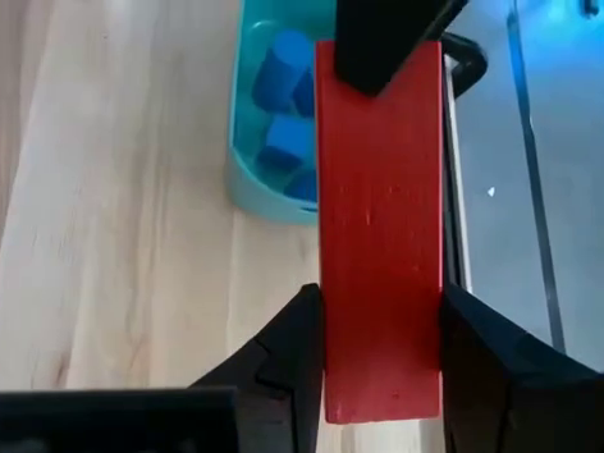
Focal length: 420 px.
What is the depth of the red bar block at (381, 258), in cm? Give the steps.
Actual size ≈ 7.5 cm
Opposite edges: (379, 96), (384, 421)
Apparent size = sqrt((384 - 379)^2 + (421 - 96)^2) = 325 px
Depth = focal length * actual size / apparent size = 420 * 7.5 / 325 = 9.7 cm
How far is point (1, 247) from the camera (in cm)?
24.1
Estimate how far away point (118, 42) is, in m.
0.301
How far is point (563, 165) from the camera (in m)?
2.039
